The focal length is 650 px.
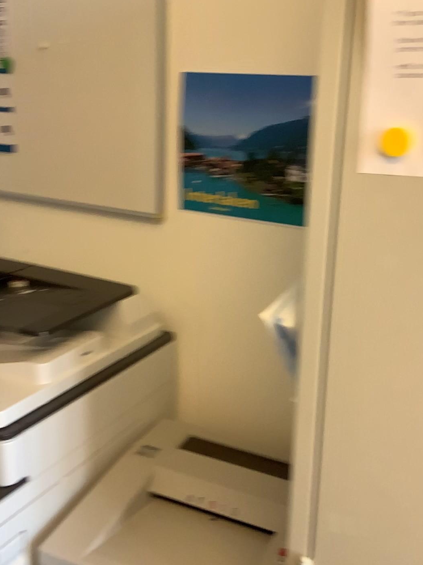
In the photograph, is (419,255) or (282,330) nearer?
(419,255)

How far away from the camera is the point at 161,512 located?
1.20 m

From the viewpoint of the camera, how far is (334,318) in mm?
738

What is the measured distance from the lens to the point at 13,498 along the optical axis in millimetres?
1074

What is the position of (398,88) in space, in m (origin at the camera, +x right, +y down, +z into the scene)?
(0.19, -0.19, 0.63)

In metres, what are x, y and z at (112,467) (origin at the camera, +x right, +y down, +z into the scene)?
(-0.19, 0.35, 1.26)

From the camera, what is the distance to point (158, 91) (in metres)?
1.35

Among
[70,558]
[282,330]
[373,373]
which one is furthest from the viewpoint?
[70,558]

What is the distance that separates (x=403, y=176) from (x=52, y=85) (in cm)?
107

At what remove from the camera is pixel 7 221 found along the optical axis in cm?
170

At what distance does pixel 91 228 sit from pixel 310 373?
91 centimetres

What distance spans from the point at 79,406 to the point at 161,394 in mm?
283

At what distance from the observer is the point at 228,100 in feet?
4.22

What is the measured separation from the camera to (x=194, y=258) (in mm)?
1434

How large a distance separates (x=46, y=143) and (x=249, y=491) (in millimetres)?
935

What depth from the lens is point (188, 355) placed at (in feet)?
4.91

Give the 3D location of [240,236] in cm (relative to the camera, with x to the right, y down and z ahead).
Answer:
(6, -10, 136)

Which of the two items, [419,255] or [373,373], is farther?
[373,373]

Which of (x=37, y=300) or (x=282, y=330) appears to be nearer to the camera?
(x=282, y=330)

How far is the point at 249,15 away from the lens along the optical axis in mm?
1231

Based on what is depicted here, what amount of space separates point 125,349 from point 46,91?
0.66 metres

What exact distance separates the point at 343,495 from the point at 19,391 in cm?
59

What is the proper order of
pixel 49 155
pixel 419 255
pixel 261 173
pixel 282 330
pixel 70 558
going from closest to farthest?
pixel 419 255, pixel 282 330, pixel 70 558, pixel 261 173, pixel 49 155
